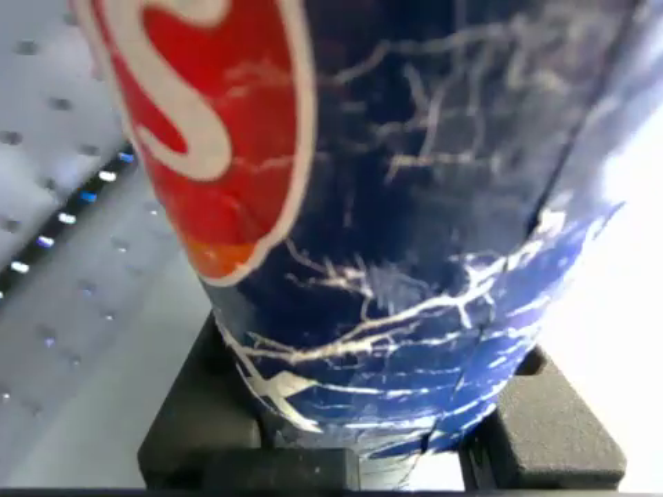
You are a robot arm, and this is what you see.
Find the depth of point (658, 211).
a. 0.277 metres b. 0.153 metres
a.
Give me the depth of point (187, 293).
a. 0.493 metres b. 0.242 metres
b.
What's the z-distance of point (656, 323) from the camera?
a. 0.230 metres b. 0.130 metres c. 0.042 metres d. 0.074 metres
a.
